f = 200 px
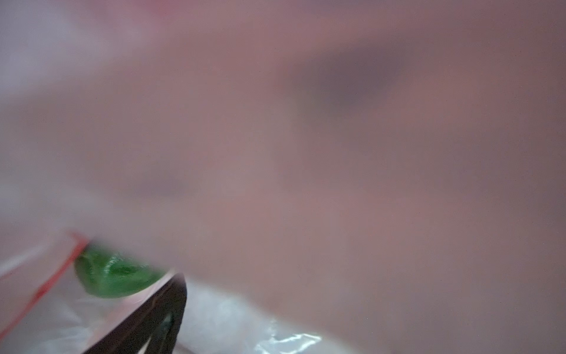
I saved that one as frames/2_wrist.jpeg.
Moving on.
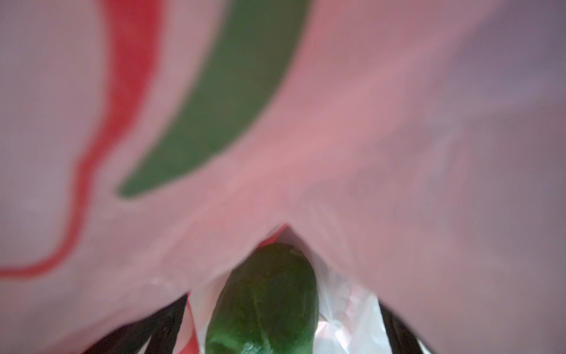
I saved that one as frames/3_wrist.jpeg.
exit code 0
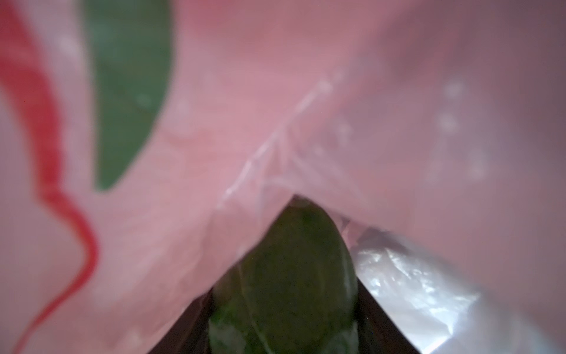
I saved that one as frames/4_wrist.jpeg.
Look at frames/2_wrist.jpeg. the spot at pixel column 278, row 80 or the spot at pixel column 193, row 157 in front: spot at pixel column 278, row 80
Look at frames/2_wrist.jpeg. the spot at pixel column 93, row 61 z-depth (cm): 29.7
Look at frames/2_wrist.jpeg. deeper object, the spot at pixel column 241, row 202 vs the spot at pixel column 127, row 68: spot at pixel column 127, row 68
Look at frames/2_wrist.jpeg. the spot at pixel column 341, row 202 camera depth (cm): 13.6
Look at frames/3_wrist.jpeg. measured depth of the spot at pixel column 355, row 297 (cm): 13.5
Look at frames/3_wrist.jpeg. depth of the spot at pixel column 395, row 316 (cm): 8.3
